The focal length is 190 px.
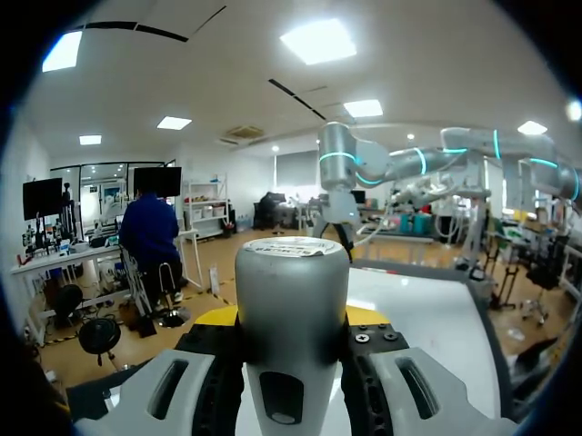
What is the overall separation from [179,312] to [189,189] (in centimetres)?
331.5

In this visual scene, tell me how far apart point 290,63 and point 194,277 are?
3071 millimetres

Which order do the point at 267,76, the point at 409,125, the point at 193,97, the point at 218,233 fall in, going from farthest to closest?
the point at 218,233 > the point at 409,125 > the point at 193,97 > the point at 267,76

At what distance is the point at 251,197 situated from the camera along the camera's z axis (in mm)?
5672

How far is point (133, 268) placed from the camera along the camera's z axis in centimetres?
125.3

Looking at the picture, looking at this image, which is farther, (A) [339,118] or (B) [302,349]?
(A) [339,118]

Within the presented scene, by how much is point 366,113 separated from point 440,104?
143.7 centimetres

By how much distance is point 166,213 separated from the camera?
4.269 ft

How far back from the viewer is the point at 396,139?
390.5 cm

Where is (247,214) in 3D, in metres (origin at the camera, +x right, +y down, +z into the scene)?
(-1.436, -0.303, 5.646)

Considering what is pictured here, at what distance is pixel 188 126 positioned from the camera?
314.3cm

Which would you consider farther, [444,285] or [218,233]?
[218,233]

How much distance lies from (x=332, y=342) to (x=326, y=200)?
1.345 ft

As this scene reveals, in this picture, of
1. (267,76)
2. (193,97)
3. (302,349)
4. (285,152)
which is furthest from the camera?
(285,152)

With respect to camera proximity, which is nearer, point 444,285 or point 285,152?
point 444,285

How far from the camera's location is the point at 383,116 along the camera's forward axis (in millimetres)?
3000

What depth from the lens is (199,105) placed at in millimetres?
2424

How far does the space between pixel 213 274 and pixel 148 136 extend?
3670mm

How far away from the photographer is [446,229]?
3384 millimetres

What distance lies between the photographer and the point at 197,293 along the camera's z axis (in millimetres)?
1940

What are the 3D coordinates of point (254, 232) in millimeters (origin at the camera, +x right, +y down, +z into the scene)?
(-1213, 209, 5532)

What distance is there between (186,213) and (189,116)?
7.300 feet

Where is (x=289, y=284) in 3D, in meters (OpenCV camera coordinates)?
(-0.002, 0.021, 0.066)
